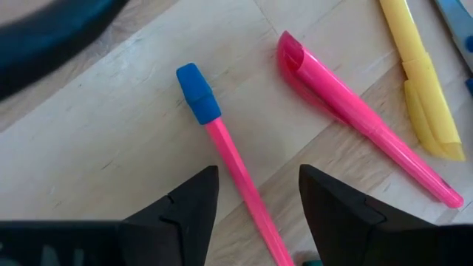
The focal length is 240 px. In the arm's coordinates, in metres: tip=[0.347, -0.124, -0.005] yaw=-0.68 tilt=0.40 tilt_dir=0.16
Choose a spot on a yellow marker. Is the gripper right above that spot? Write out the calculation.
Yellow marker: pixel (421, 82)
Going straight down, the gripper lands at: (257, 175)
Offset right in the picture: about 0.084 m
Offset up in the picture: about 0.045 m
Picture right, in the arm's axes = (cos(yaw), sin(yaw)) = (cos(-0.68), sin(-0.68)) = (0.778, -0.629)
Picture up, in the arm's axes = (-sin(yaw), cos(yaw)) = (0.629, 0.778)
Move = offset right * picture right + offset up * picture up = 0.084 * (0.778, -0.629) + 0.045 * (0.629, 0.778) = (0.094, -0.018) m
Goal = tip + move = (0.347, -0.124) + (0.094, -0.018) = (0.441, -0.142) m
Distance to move = sqrt(0.094^2 + (-0.018)^2) = 0.096 m
Lined up (within 0.02 m)? 0.096 >= 0.02, so no
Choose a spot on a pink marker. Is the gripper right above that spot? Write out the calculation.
Pink marker: pixel (362, 122)
Going straight down, the gripper lands at: (257, 175)
Offset right in the picture: about 0.050 m
Offset up in the picture: about 0.025 m
Picture right, in the arm's axes = (cos(yaw), sin(yaw)) = (cos(-0.68), sin(-0.68)) = (0.778, -0.629)
Picture up, in the arm's axes = (-sin(yaw), cos(yaw)) = (0.629, 0.778)
Move = offset right * picture right + offset up * picture up = 0.050 * (0.778, -0.629) + 0.025 * (0.629, 0.778) = (0.055, -0.012) m
Goal = tip + move = (0.347, -0.124) + (0.055, -0.012) = (0.402, -0.136) m
Distance to move = sqrt(0.055^2 + (-0.012)^2) = 0.056 m
Lined up (within 0.02 m)? 0.056 >= 0.02, so no
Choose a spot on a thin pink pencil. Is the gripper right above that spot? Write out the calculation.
Thin pink pencil: pixel (236, 166)
Going straight down, the gripper lands at: (257, 175)
Offset right in the picture: about -0.011 m
Offset up in the picture: about 0.006 m
Picture right, in the arm's axes = (cos(yaw), sin(yaw)) = (cos(-0.68), sin(-0.68)) = (0.778, -0.629)
Picture up, in the arm's axes = (-sin(yaw), cos(yaw)) = (0.629, 0.778)
Move = offset right * picture right + offset up * picture up = -0.011 * (0.778, -0.629) + 0.006 * (0.629, 0.778) = (-0.005, 0.012) m
Goal = tip + move = (0.347, -0.124) + (-0.005, 0.012) = (0.342, -0.112) m
Distance to move = sqrt((-0.005)^2 + 0.012^2) = 0.013 m
Lined up (within 0.02 m)? 0.013 < 0.02, so yes
